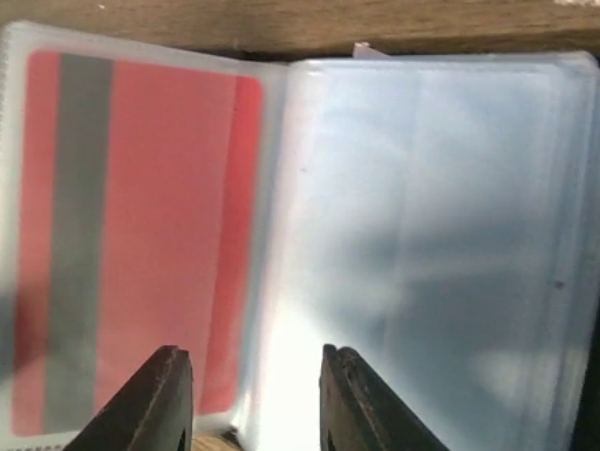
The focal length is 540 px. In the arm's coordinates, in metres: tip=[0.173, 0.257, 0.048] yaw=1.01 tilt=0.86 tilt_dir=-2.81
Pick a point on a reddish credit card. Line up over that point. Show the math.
Reddish credit card: at (137, 167)
Going straight down, the gripper lands at: (333, 354)
Gap right in the image ~ -0.034 m
Gap up in the image ~ 0.040 m
Image right, in the arm's axes = (cos(yaw), sin(yaw)) = (cos(1.01), sin(1.01)) = (0.532, 0.847)
Image up, in the arm's axes = (-sin(yaw), cos(yaw)) = (-0.847, 0.532)
Move = gap right * image right + gap up * image up = -0.034 * (0.532, 0.847) + 0.040 * (-0.847, 0.532) = (-0.052, -0.008) m
Goal = tip + move = (0.173, 0.257) + (-0.052, -0.008) = (0.121, 0.249) m
Distance to move = sqrt((-0.052)**2 + (-0.008)**2) = 0.053 m
Already lined up (within 0.02 m)? 0.053 >= 0.02, so no
